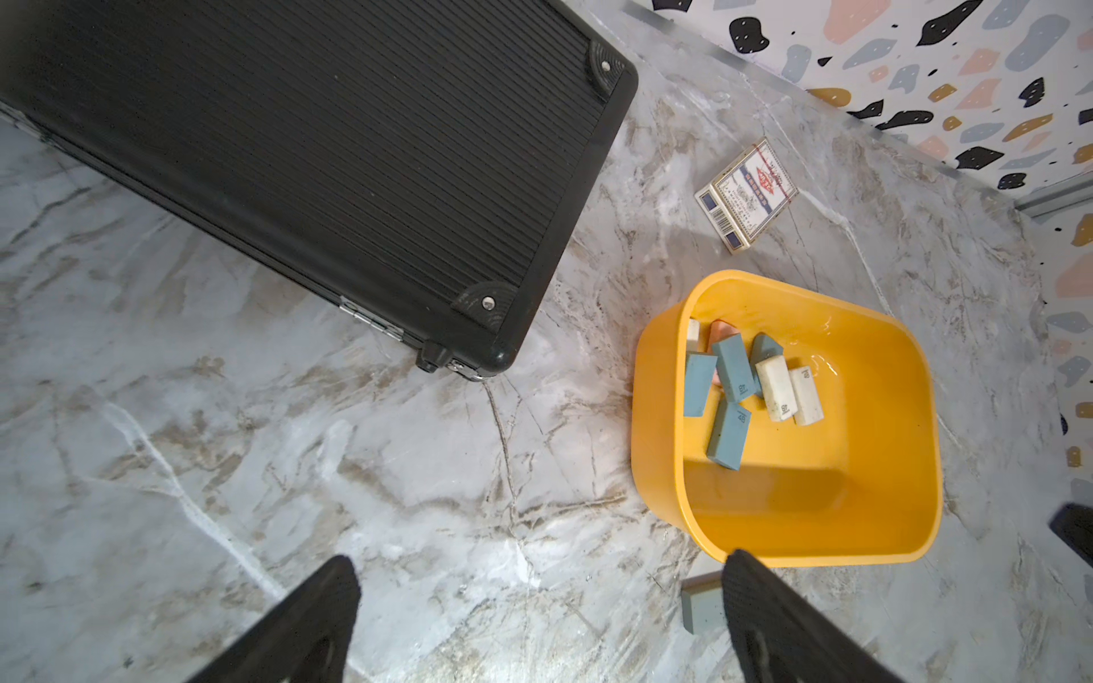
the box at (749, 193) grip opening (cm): 5.6
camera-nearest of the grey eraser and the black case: black case
